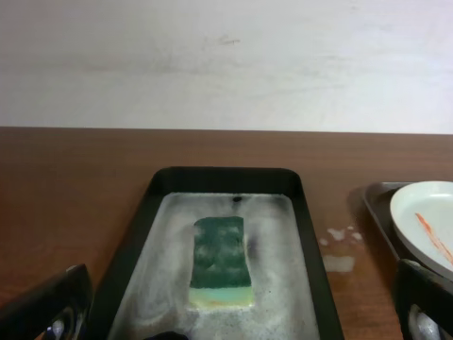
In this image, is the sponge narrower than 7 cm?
Yes
